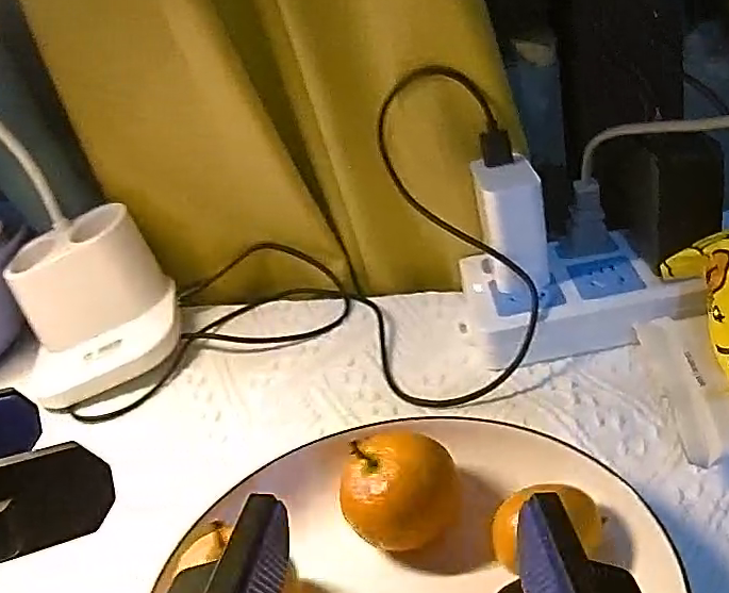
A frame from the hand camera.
Operator: Estimate the camera's range to pixel <275, 55>. In m, please. Tell me briefly.
Robot: The estimated depth of pixel <275, 55> from the camera is 0.325 metres.
Operator: Which is farther from the spot the photo was taken from, pixel <237, 566> or pixel <600, 324>? Tell me briefly.
Robot: When pixel <237, 566> and pixel <600, 324> are compared by camera distance, the farther is pixel <600, 324>.
Operator: How far is pixel <673, 329> from where the picture was taken? In m, please. Tell me briefly.
Robot: From the viewpoint of this photo, pixel <673, 329> is 0.282 metres away.
Operator: Estimate depth: pixel <523, 29>. In m, please. Tell me briefly.
Robot: In camera coordinates, pixel <523, 29> has a depth of 0.360 metres.
Operator: Order pixel <25, 585> and pixel <194, 286> by distance to the camera: which is closest? Tell me briefly.
Robot: Depth-wise, of pixel <25, 585> and pixel <194, 286>, the nearer is pixel <25, 585>.
